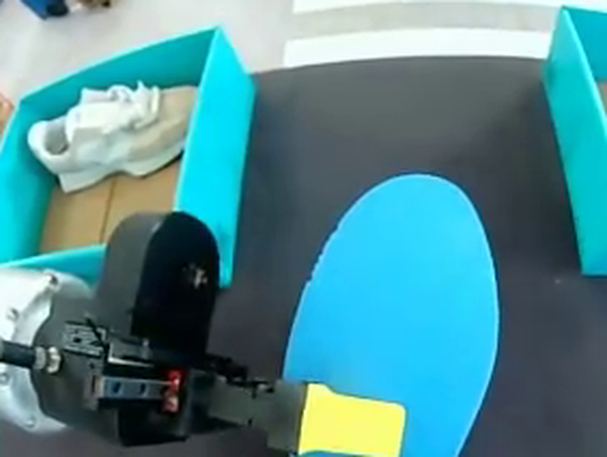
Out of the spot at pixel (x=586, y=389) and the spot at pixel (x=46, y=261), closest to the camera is the spot at pixel (x=586, y=389).
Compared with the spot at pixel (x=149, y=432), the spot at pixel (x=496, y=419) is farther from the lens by 9 in.
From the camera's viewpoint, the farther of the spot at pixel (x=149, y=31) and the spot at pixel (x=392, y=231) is the spot at pixel (x=149, y=31).
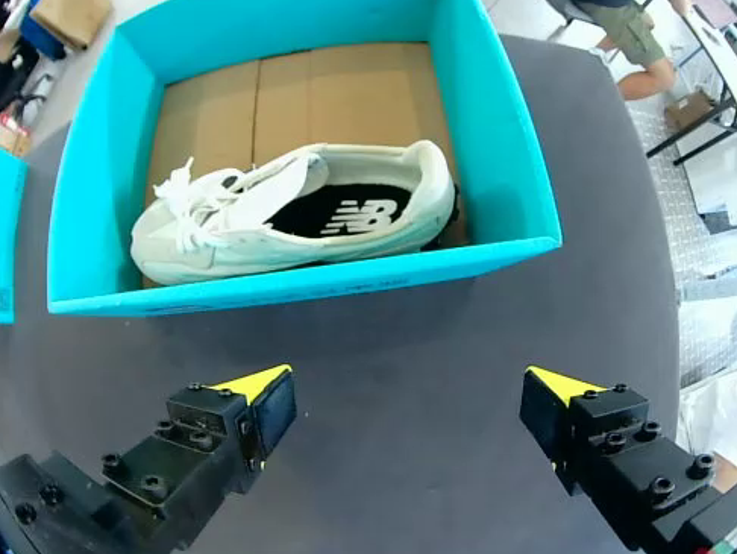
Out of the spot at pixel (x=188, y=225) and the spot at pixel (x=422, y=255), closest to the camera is the spot at pixel (x=422, y=255).
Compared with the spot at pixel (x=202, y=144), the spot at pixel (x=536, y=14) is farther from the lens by 36 in.
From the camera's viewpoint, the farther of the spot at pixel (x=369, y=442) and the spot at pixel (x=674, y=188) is the spot at pixel (x=674, y=188).
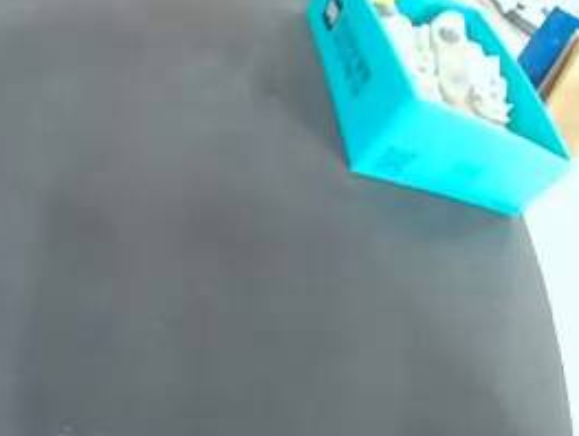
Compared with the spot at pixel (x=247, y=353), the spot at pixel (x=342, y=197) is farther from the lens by 6 in.
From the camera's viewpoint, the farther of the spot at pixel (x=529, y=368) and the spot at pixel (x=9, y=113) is the spot at pixel (x=529, y=368).
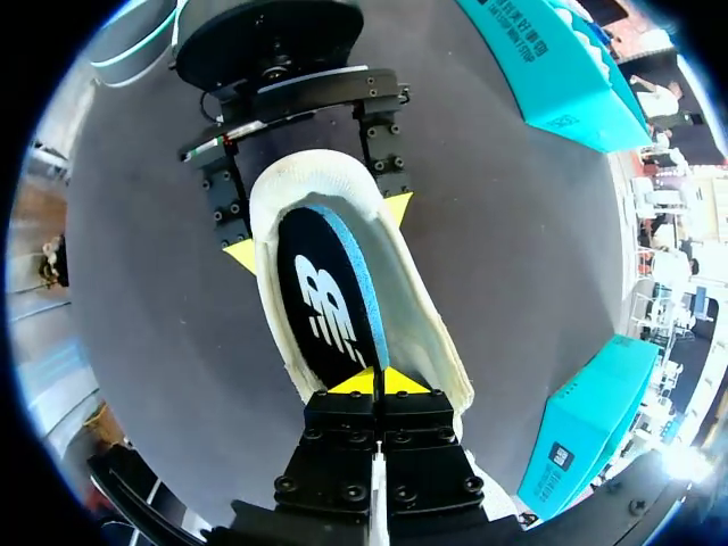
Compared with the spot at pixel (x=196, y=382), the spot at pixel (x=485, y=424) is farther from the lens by 3 in.
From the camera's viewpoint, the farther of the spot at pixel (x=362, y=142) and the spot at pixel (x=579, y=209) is the spot at pixel (x=579, y=209).
